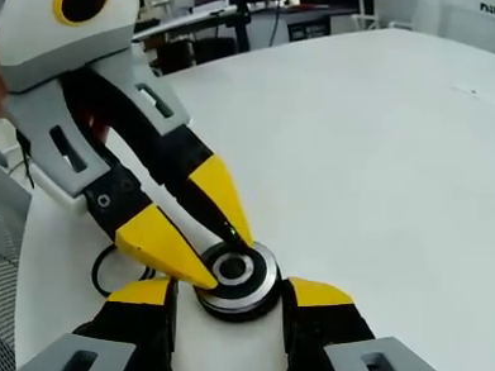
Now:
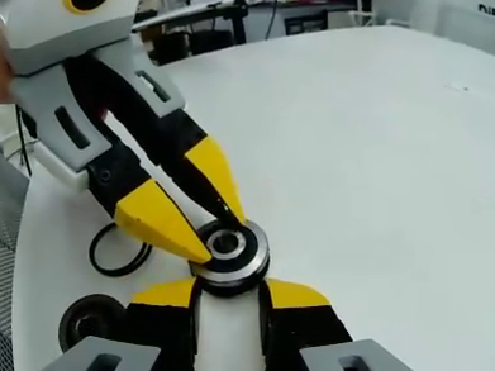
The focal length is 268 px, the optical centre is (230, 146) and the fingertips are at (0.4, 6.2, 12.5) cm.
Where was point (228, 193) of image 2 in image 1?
[235, 215]
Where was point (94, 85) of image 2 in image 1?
[92, 101]
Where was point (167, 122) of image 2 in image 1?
[170, 139]
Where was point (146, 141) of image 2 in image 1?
[148, 159]
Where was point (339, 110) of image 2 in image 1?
[347, 119]
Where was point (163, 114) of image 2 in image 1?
[166, 131]
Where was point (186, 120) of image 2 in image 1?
[190, 138]
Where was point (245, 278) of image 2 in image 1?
[253, 304]
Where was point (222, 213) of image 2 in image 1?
[228, 236]
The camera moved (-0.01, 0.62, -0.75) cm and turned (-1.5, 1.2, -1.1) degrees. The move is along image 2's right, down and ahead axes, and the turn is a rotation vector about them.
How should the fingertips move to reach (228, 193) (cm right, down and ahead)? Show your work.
Match in image 1: (235, 215)
Lens distortion: small
With the camera's turn undone = (235, 215) rotated by (1.5, -1.2, 1.1) degrees = (228, 208)
Shift in y = 208 - 193 = 15 px
Pixels from centre = 208 - 146 = 62 px
Depth = (focal length * move down - pixels from centre * move ahead) / shift = (268 * 0.62 - 62 * (-0.75)) / 15 = (166.16 - (-46.5)) / 15 = 212.66 / 15 = 14.2 cm
Right of the camera = (x - centre x) * depth / focal length = (228 - 230) * 14.2 / 268 = -0.1 cm
Down from the camera = (y - centre y) * depth / focal length = (193 - 146) * 14.2 / 268 = 2.5 cm
Offset = (right, down, depth) - fingertips = (-0.1, 2.5, 14.2) - (0.4, 6.2, 12.5) = (-0.5, -3.7, 1.7) cm
Would closing now pinch that exact spot? no
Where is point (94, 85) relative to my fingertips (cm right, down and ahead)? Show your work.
Match in image 1: (92, 101)
Lens distortion: too large to triangulate
Estimated depth ≈ 13.1 cm
Right of the camera ≈ -7.5 cm
Down from the camera ≈ -3.3 cm
Offset = (right, down, depth) - fingertips = (-7.5, -3.3, 13.1) - (0.4, 6.2, 12.5) = (-7.9, -9.5, 0.6) cm
Would closing now pinch that exact spot? no
